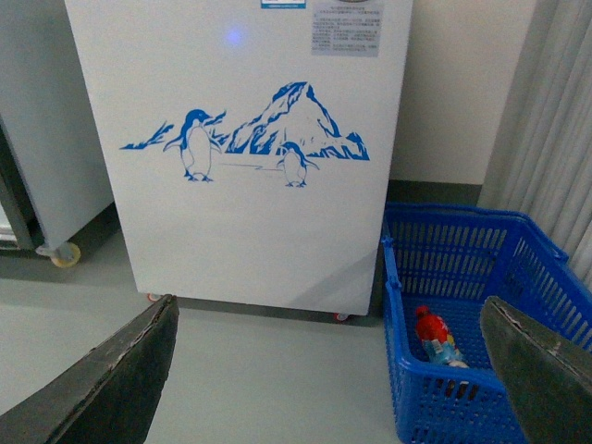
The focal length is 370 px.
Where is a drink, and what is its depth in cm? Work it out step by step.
Pixel: (433, 335)
Edge pixels: (423, 346), (450, 333)
Span in pixels = sqrt((450 - 423)^2 + (346 - 333)^2) = 30 px
Physical span ≈ 6.2 cm
Depth = focal length * physical span / span in pixels = 370 * 6.2 / 30 = 76.5 cm
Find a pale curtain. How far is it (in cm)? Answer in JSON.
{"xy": [554, 139], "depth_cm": 76.8}
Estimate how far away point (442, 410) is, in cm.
55.1
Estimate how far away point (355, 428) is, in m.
0.653
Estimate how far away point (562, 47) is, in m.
0.735
